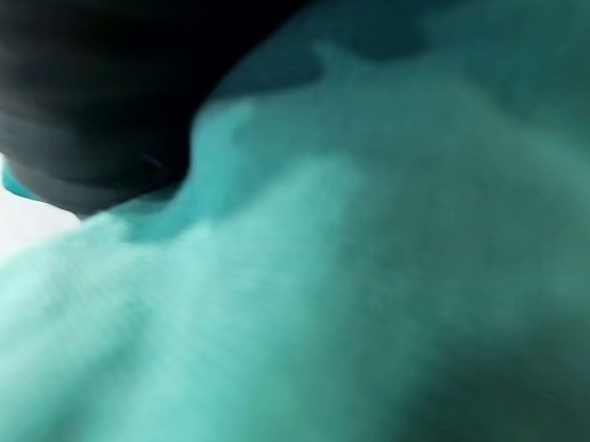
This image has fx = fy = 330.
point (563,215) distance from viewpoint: 0.04 meters
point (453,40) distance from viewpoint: 0.05 meters
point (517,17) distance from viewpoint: 0.05 meters
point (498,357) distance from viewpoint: 0.04 meters
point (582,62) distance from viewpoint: 0.05 meters
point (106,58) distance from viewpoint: 0.07 meters
